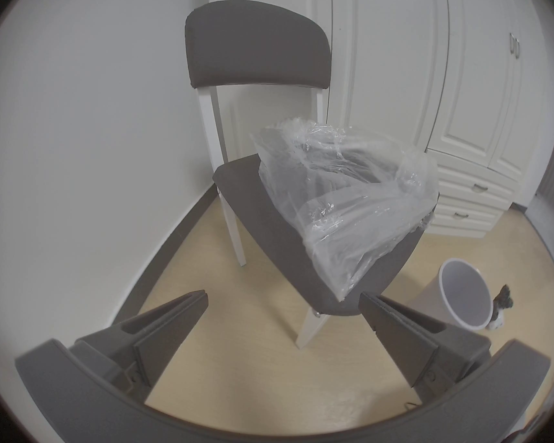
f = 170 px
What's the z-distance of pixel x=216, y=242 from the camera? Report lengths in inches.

29.6 inches.

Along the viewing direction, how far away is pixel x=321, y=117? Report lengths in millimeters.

459 millimeters.

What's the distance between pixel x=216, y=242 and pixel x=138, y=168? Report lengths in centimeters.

44.6 centimeters.

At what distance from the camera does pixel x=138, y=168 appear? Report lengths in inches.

18.3 inches.

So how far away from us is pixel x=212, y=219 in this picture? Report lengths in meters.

0.869 meters.

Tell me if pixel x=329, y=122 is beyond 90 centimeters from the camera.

No.

